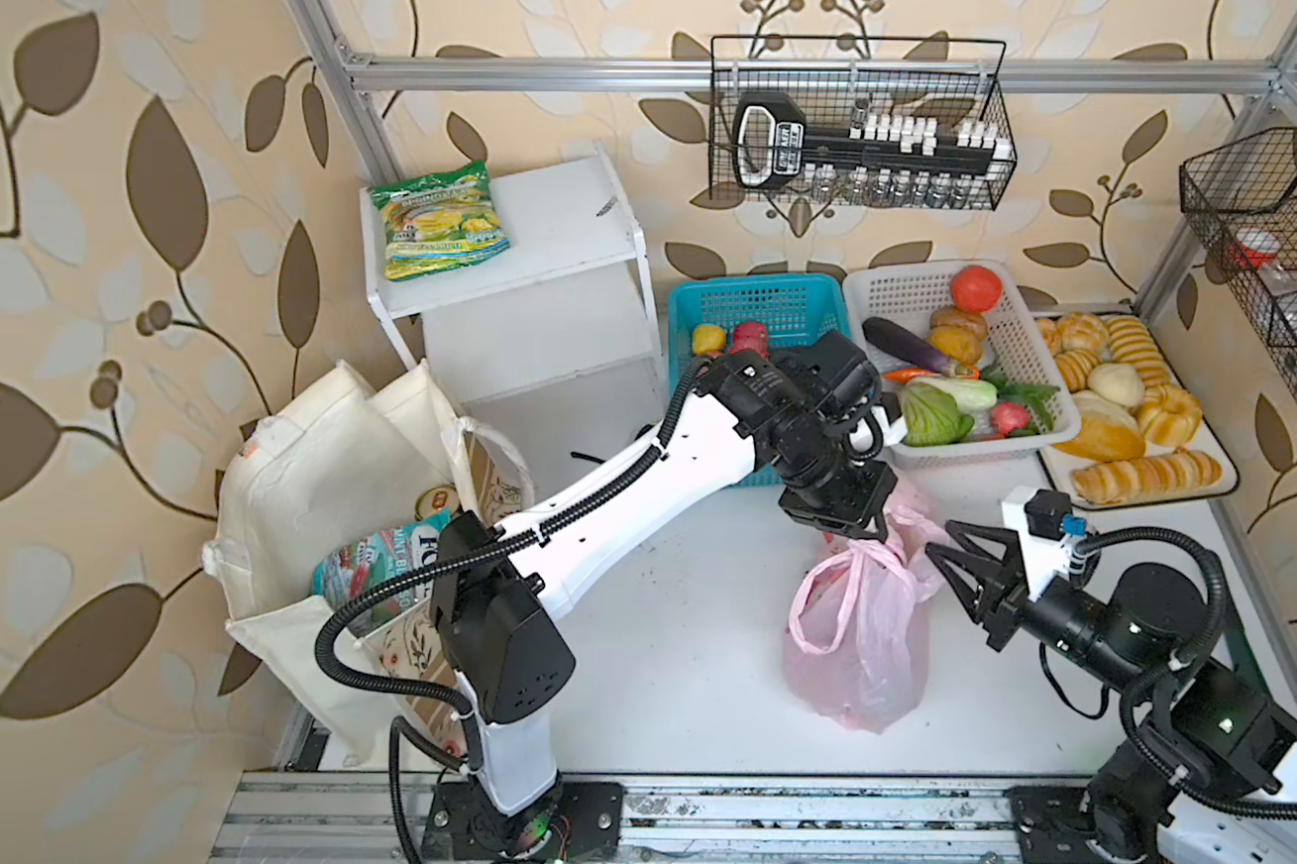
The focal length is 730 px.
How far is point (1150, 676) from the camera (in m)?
0.524
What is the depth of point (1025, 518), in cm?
58.9
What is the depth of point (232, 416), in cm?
75.8
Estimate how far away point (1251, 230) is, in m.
0.886
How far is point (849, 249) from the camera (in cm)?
116.8
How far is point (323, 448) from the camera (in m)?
0.782
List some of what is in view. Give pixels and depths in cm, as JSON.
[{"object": "white two-tier shelf", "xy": [493, 280], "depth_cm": 80.4}, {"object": "bread tray", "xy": [1143, 437], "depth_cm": 103.2}, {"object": "purple eggplant", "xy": [922, 354], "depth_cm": 110.9}, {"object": "red tomato", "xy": [975, 288], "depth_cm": 111.2}, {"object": "black wire basket with bottles", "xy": [796, 123], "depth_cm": 82.7}, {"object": "green snack bag", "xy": [439, 222], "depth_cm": 80.7}]
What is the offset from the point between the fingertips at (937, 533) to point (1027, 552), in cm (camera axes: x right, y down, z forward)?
4.9, -0.5, -9.7
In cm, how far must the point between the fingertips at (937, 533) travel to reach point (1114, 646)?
17.9
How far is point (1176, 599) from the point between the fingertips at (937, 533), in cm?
21.0
